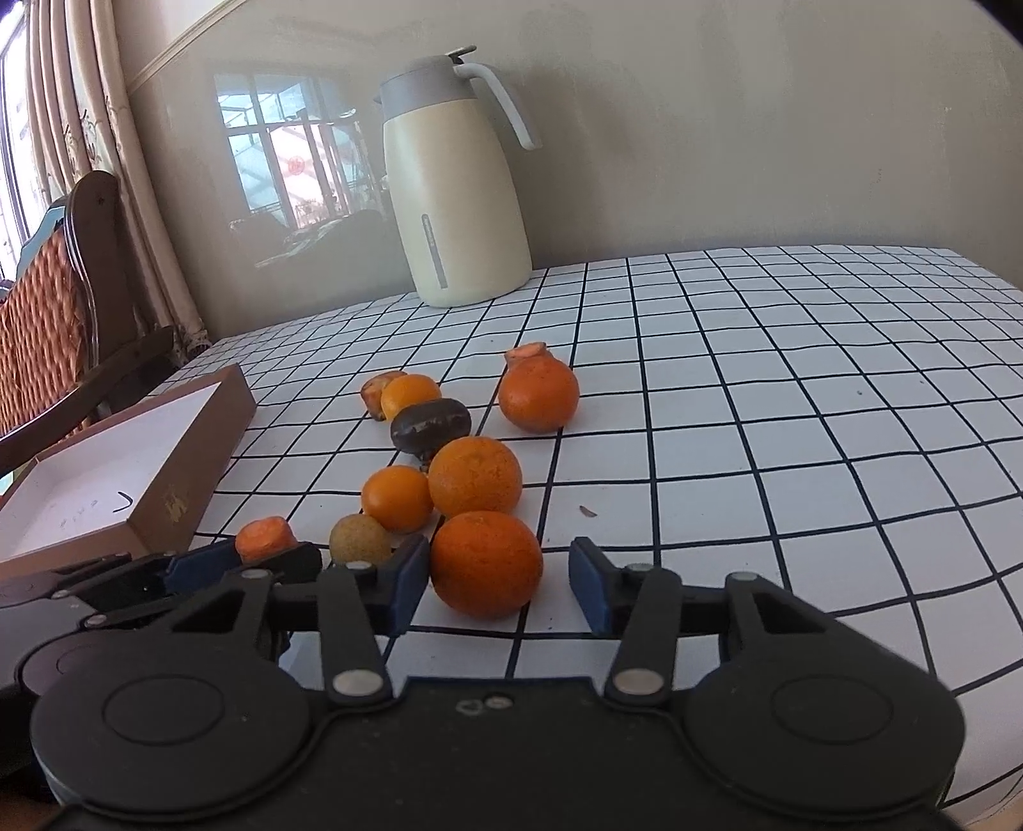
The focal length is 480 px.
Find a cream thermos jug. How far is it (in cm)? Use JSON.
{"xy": [449, 180], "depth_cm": 41.6}
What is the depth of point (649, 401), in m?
0.257
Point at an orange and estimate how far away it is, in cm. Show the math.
Location: (484, 555)
Opposite edges: (481, 618), (491, 511)
Size in the image = √((491 - 481)² + (618 - 511)²) = 107 px
Actual size ≈ 3.6 cm
Depth = focal length · actual size / size in the image = 480 · 3.6 / 107 = 16.1 cm
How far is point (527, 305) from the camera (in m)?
0.441
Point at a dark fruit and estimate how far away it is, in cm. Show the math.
Location: (428, 425)
Opposite edges: (397, 448), (461, 403)
Size in the image = √((461 - 397)² + (448 - 403)²) = 78 px
Actual size ≈ 4.0 cm
Depth = focal length · actual size / size in the image = 480 · 4.0 / 78 = 24.6 cm
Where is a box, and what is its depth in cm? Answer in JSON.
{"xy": [133, 483], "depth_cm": 32.1}
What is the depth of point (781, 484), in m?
0.178
